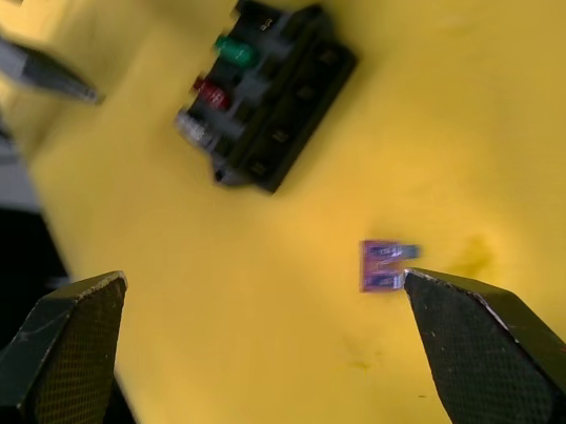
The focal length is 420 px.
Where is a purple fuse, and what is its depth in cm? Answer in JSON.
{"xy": [382, 266], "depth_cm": 14.3}
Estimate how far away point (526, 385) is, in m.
0.062
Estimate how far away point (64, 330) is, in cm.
6.7
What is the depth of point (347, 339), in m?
0.147
